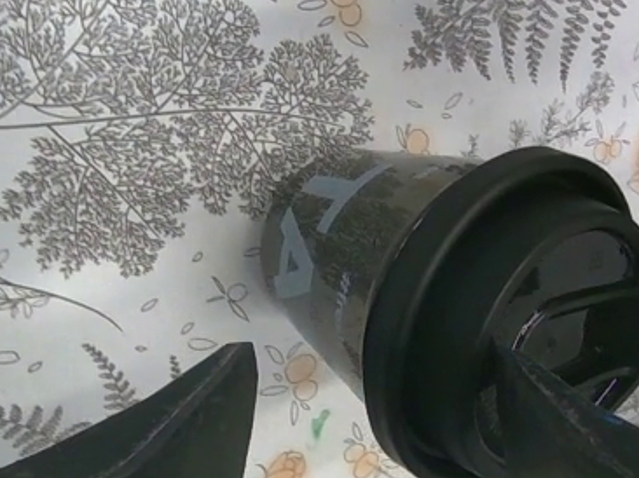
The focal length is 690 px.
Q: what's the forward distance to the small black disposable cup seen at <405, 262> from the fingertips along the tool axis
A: 1.4 cm more.
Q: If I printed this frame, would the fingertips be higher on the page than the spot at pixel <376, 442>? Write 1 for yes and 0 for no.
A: 1.
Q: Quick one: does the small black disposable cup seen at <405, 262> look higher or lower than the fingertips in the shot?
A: In the shot, the small black disposable cup seen at <405, 262> appears higher than the fingertips.
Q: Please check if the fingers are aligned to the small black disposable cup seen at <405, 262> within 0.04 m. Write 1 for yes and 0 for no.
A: 1
